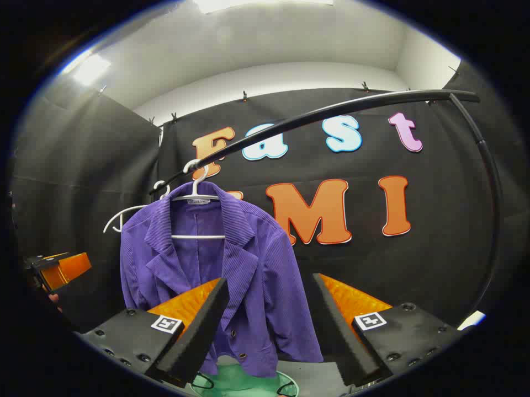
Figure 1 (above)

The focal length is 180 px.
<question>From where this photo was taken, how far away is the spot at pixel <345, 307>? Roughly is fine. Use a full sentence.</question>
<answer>Along the camera's viewing axis, the spot at pixel <345, 307> is 82 mm out.</answer>
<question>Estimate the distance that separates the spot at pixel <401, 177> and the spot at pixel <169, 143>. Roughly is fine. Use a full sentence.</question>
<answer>From the spot at pixel <401, 177> to the spot at pixel <169, 143> it is 1479 mm.</answer>
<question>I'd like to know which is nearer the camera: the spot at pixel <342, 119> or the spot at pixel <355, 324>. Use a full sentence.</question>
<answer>Looking at the spot at pixel <342, 119> and the spot at pixel <355, 324>, what sits nearer the lens is the spot at pixel <355, 324>.</answer>
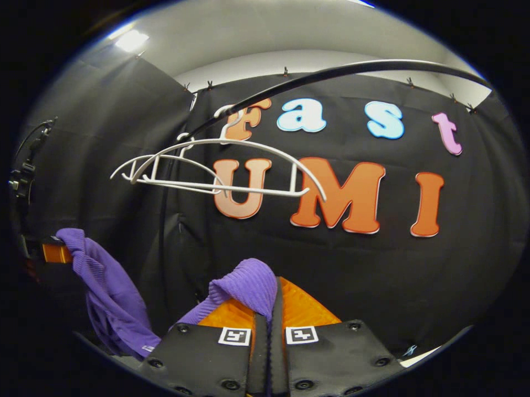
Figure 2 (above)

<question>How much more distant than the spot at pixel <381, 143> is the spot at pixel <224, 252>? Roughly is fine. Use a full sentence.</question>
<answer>Relative to the spot at pixel <381, 143>, the spot at pixel <224, 252> is further back by 242 mm.</answer>
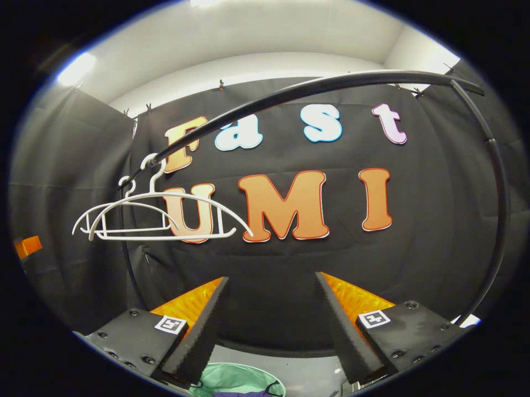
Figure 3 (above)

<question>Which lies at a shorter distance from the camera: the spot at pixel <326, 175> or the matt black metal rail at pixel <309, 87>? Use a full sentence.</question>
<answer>In the comparison between the spot at pixel <326, 175> and the matt black metal rail at pixel <309, 87>, the closer to the camera is the matt black metal rail at pixel <309, 87>.</answer>
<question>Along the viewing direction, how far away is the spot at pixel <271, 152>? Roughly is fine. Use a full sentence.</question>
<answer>The distance from the camera to the spot at pixel <271, 152> is 802 mm.</answer>
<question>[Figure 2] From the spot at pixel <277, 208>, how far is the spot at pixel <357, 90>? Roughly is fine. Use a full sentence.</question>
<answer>Measured point to point, the spot at pixel <277, 208> and the spot at pixel <357, 90> are 881 mm apart.</answer>
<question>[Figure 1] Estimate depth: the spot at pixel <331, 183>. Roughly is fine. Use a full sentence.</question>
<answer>Seen from the camera, the spot at pixel <331, 183> lies at a depth of 772 mm.</answer>
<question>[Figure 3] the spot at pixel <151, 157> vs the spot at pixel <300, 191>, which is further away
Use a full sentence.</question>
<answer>Depth comparison of the spot at pixel <151, 157> and the spot at pixel <300, 191>: the farther is the spot at pixel <300, 191>.</answer>
